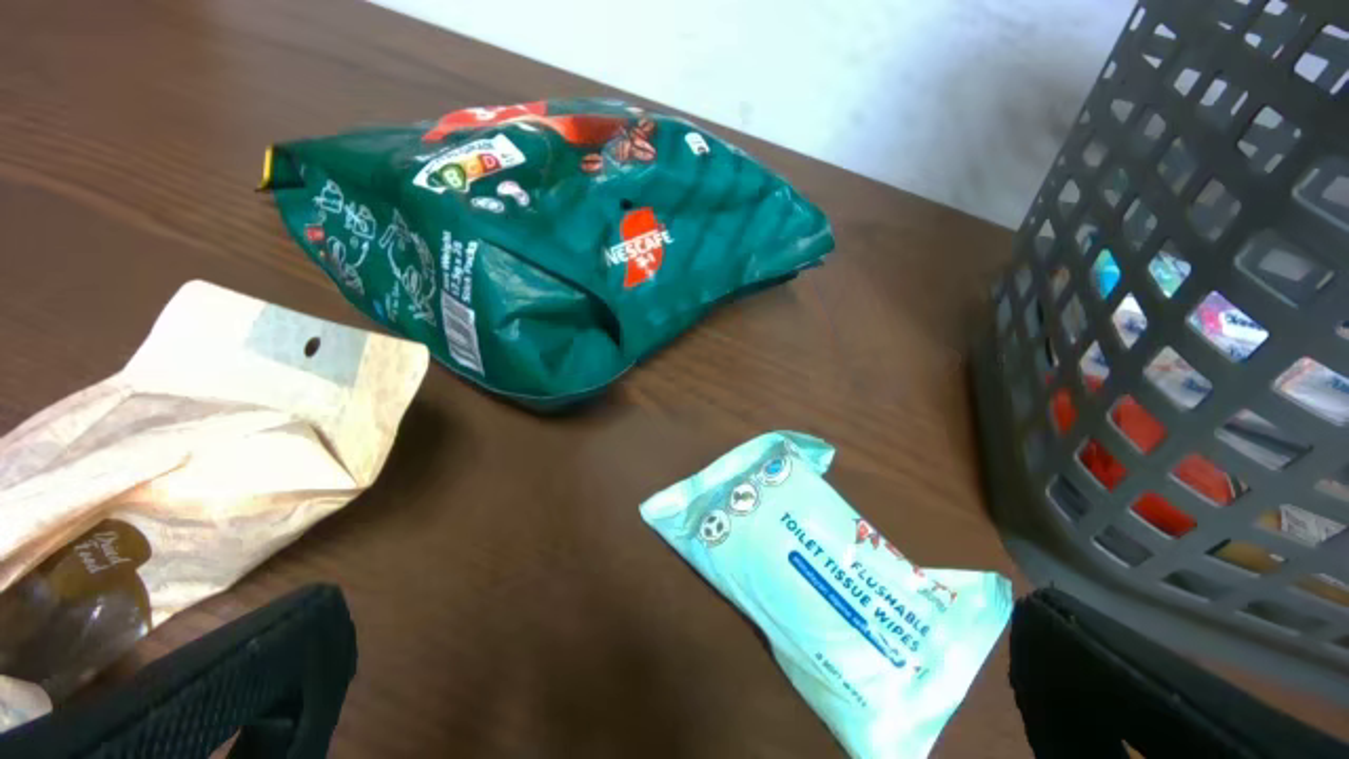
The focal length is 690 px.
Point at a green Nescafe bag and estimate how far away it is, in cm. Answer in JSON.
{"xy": [561, 232], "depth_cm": 29.5}
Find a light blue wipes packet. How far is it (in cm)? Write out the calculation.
Position in the image: (831, 580)
Opposite edges: (737, 448), (959, 702)
Span in pixels = sqrt((959 - 737)^2 + (702 - 448)^2) = 337 px
True span ≈ 11.5 cm
Depth = focal length * true span / span in pixels = 690 * 11.5 / 337 = 23.5 cm
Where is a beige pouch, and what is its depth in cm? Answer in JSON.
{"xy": [190, 456], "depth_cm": 19.3}
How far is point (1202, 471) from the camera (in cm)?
23.3
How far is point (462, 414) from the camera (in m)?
0.293
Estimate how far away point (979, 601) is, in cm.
22.7
